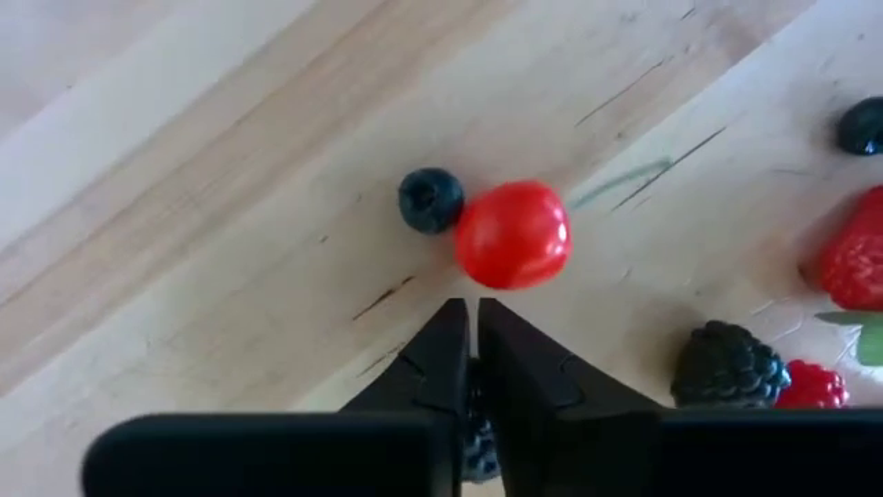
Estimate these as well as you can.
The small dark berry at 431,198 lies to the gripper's left.
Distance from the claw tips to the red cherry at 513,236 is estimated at 2.6 cm.
